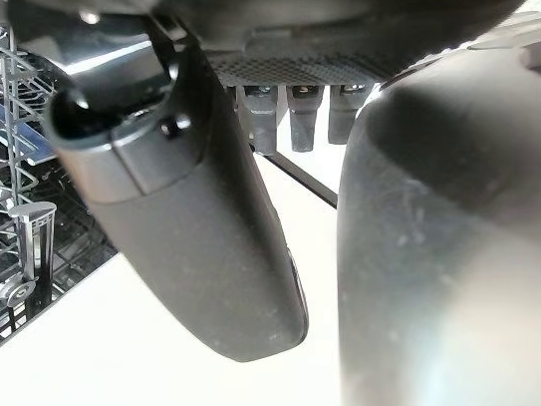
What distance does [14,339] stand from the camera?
320 mm

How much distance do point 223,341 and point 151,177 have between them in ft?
0.172

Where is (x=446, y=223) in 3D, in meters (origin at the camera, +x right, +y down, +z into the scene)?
(0.036, 0.004, 0.059)

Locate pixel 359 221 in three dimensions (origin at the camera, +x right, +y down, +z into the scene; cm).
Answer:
(2.2, 0.5, 7.4)

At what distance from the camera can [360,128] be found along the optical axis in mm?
103

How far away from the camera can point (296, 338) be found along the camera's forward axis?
88 millimetres

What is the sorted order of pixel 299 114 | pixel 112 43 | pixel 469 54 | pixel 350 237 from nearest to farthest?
pixel 112 43 → pixel 350 237 → pixel 469 54 → pixel 299 114

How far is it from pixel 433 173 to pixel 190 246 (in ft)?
0.187

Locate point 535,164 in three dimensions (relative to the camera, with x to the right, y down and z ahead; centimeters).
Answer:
(5.6, -0.8, 6.1)

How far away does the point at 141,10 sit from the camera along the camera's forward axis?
0.156 feet

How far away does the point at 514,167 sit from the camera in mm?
61

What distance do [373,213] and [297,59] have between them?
39 mm

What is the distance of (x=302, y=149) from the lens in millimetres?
169

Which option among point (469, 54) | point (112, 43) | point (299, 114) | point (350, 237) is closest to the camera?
point (112, 43)

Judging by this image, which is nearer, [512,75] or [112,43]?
[112,43]

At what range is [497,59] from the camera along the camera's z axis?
0.312 ft

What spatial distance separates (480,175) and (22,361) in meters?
0.411

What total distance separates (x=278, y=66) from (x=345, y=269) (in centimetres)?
5.0

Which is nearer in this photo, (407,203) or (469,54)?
(407,203)

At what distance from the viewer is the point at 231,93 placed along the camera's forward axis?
117mm

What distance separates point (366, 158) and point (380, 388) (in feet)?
0.189

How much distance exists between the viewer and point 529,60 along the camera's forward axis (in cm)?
9.2

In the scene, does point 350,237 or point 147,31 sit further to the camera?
point 350,237
